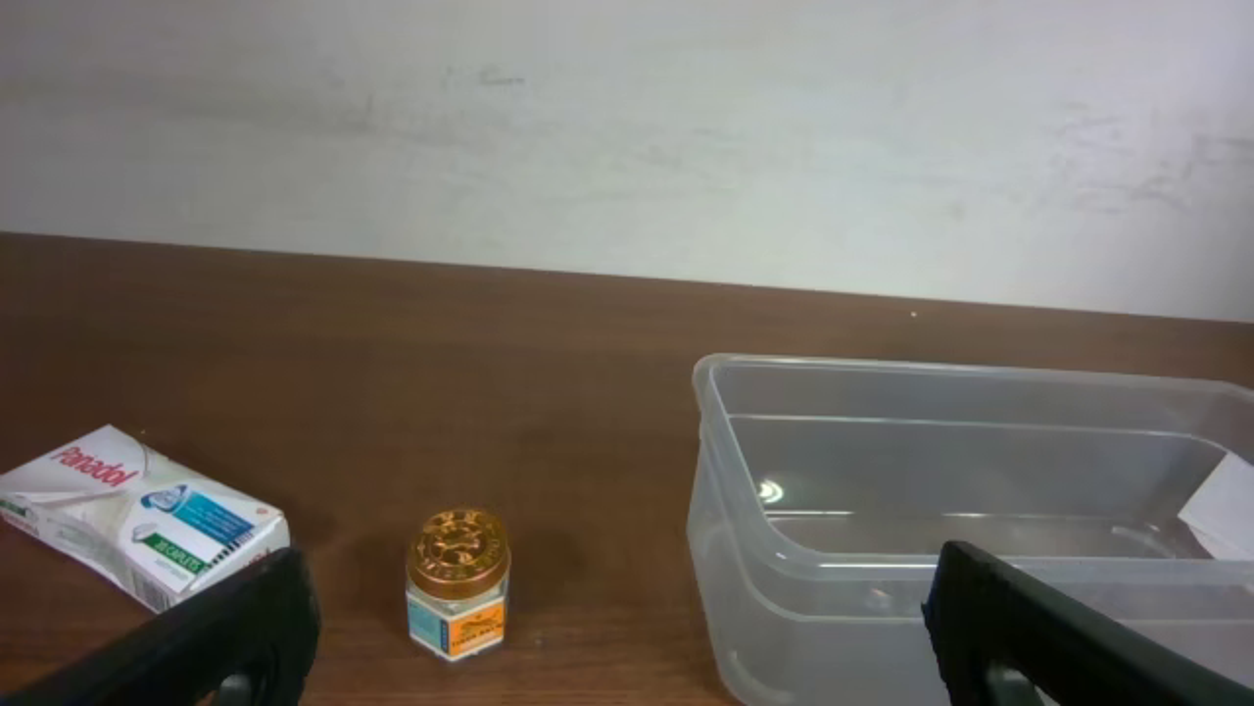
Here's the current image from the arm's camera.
To get to the container at pixel (872, 459), must the box at pixel (163, 530) move right or left in the picture? Format: JSON
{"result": "right"}
With respect to the box at pixel (163, 530), is the gold lid on the right or the left as seen in the photo? Format: JSON
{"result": "right"}
Is the gold lid too wide to fit between gripper fingers opened all the way to 80 millimeters? Format: JSON
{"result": false}
